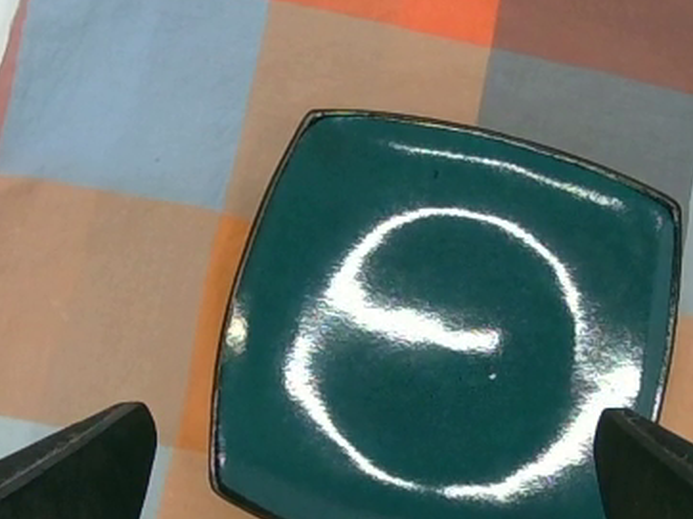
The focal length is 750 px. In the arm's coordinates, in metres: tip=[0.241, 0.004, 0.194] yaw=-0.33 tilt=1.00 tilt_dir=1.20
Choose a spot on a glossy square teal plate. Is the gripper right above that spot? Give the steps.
Glossy square teal plate: at (448, 343)
Spot straight below the gripper: (365, 423)
Gap right in the image ≈ 0.034 m
Gap up in the image ≈ 0.033 m
Image right, in the arm's axes = (cos(yaw), sin(yaw)) = (cos(-0.33), sin(-0.33)) = (0.946, -0.324)
Image up, in the arm's axes = (-sin(yaw), cos(yaw)) = (0.324, 0.946)
Move = gap right · image right + gap up · image up = 0.034 · (0.946, -0.324) + 0.033 · (0.324, 0.946) = (0.043, 0.020) m
Goal = tip + move = (0.241, 0.004) + (0.043, 0.020) = (0.284, 0.024) m
Distance to move = √(0.043² + 0.020²) = 0.047 m
Lined up (within 0.02 m)? 0.047 ≥ 0.02, so no
